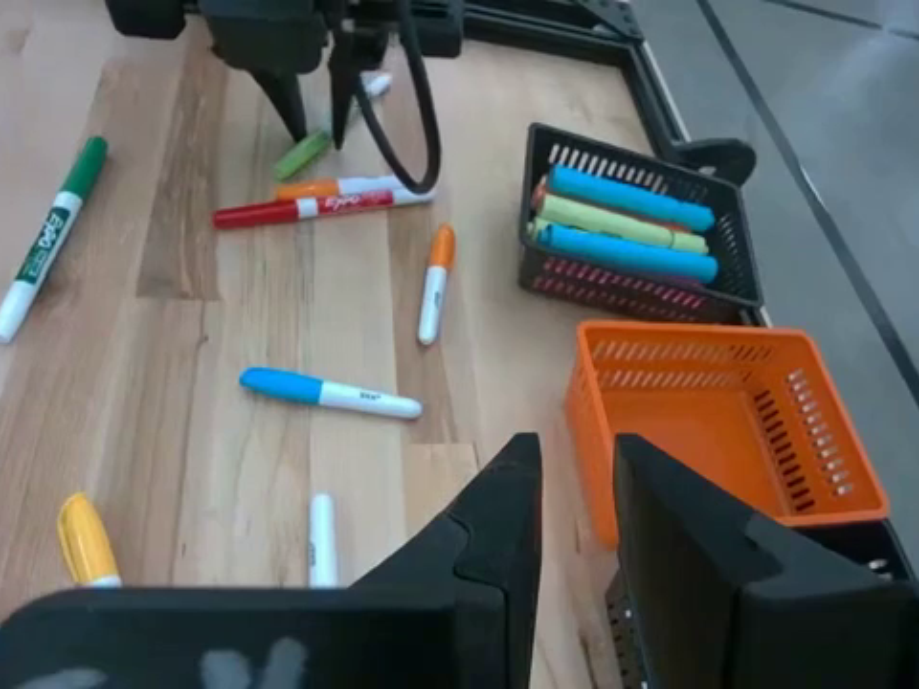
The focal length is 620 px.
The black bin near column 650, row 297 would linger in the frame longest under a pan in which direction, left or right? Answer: Right.
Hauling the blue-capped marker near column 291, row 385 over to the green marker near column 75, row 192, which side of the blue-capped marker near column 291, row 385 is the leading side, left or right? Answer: Left.
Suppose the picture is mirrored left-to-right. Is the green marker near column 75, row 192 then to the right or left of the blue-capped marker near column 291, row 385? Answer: Right.
